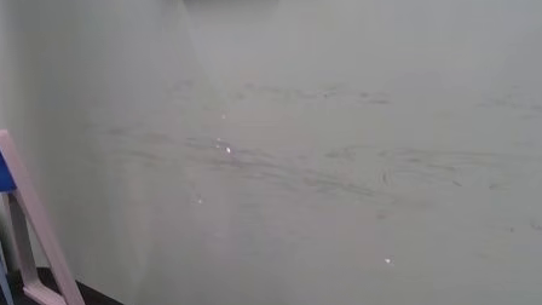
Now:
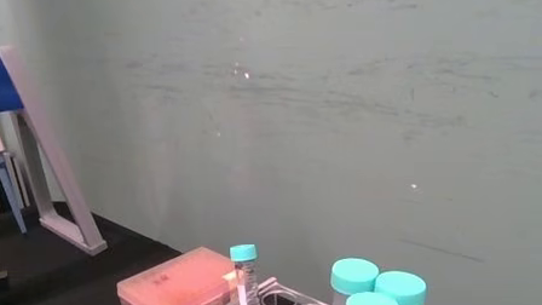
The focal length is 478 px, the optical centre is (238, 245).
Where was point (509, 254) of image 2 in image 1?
out of view
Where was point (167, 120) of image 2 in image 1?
[149, 185]
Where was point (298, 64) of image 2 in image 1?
[277, 144]
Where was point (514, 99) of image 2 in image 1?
[476, 189]
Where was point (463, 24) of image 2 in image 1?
[429, 121]
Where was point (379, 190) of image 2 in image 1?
[355, 263]
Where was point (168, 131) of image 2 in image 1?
[150, 195]
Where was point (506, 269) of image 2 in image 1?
out of view
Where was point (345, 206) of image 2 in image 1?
[322, 276]
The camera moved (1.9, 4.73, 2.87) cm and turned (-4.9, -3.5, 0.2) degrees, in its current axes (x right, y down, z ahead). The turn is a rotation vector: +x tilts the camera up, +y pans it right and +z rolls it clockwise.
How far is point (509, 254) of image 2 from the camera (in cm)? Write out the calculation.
Match in image 1: out of view, so can't triangulate
Estimated depth ≈ 62.3 cm
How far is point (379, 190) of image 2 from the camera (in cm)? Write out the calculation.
Match in image 1: (355, 263)
Lens distortion: small
Corrected for the turn = (355, 263) rotated by (4.9, 3.5, -0.2) degrees = (387, 222)
Shift in y = 222 - 190 = 32 px
Pixels from centre = 222 - 245 = -23 px
Depth = (focal length · move down - pixels from centre · move ahead) / shift = (478 · 4.73 - (-23) · 2.87) / 32 = (2260.94 - (-66.01)) / 32 = 2326.95 / 32 = 72.7 cm
